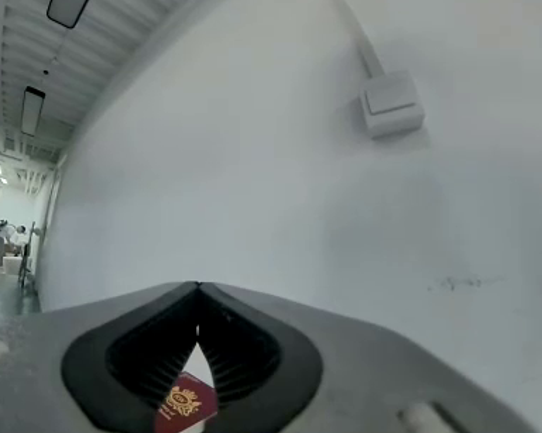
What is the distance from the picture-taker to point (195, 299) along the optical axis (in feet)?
0.322

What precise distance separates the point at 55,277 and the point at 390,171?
232.5 cm

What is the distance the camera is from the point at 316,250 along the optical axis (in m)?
0.362

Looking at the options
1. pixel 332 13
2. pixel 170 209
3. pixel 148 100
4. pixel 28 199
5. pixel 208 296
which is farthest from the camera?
pixel 28 199

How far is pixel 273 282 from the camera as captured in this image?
391 mm

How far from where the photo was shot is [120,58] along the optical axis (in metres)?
1.126

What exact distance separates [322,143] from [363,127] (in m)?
0.073

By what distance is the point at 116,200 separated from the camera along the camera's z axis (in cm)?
76.1

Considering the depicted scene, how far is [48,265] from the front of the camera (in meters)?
1.506

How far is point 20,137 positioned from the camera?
1539 mm

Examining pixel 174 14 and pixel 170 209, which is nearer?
pixel 170 209

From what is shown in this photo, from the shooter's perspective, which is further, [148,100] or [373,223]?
[148,100]

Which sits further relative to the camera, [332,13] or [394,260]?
[332,13]

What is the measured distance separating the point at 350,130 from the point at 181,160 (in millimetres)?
447

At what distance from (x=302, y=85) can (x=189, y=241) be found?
0.440 metres

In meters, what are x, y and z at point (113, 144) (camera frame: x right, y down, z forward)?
(-0.839, -0.379, 0.897)

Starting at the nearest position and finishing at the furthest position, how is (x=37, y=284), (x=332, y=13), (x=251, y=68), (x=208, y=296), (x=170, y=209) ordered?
(x=208, y=296) < (x=332, y=13) < (x=251, y=68) < (x=170, y=209) < (x=37, y=284)

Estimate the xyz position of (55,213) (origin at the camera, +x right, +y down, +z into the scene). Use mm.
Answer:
(-2323, 73, 1589)

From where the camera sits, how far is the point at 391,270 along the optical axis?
1.012 ft

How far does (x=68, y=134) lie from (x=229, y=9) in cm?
303.9

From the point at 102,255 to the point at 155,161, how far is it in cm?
54.5

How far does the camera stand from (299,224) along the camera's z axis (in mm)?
380

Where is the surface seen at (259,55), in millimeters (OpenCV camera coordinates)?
(-7, -407, 461)
